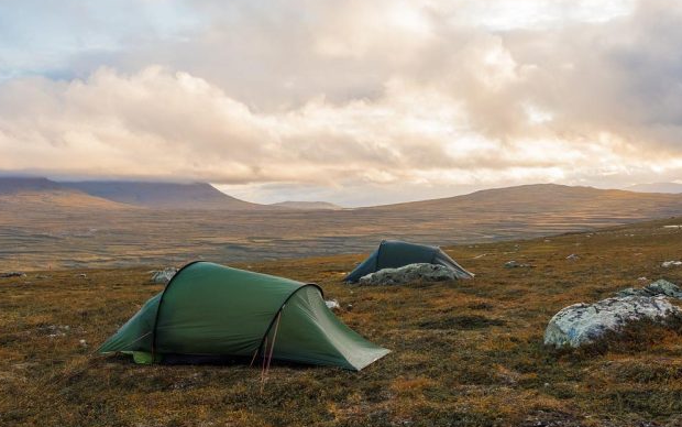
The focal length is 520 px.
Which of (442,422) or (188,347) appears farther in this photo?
(188,347)

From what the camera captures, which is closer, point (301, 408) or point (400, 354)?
point (301, 408)

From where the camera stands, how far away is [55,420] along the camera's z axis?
11085 mm

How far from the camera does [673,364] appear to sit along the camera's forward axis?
11054 millimetres

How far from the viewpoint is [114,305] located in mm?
26149

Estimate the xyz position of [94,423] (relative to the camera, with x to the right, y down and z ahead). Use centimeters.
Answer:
(-510, 434, 1085)

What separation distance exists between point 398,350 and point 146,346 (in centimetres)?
721

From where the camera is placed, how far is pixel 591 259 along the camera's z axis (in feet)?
127

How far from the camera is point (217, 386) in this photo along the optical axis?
12.5m

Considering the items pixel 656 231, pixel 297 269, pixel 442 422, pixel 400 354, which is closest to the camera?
pixel 442 422

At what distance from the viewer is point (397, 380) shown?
12.2 m

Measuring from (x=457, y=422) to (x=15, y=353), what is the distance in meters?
14.6

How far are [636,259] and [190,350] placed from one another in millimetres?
32600

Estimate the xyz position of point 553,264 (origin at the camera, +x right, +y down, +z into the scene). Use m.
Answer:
(15.11, 3.65, 36.50)

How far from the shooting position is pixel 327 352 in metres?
13.6

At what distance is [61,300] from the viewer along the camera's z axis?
2923cm

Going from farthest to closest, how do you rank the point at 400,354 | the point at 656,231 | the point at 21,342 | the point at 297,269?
the point at 656,231, the point at 297,269, the point at 21,342, the point at 400,354

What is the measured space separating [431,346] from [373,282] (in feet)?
48.1

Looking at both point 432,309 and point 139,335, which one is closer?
point 139,335

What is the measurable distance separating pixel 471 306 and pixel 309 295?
846 cm

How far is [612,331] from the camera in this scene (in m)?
13.1

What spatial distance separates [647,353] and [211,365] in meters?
11.1

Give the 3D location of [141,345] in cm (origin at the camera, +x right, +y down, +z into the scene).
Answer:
(-570, 377, 1499)
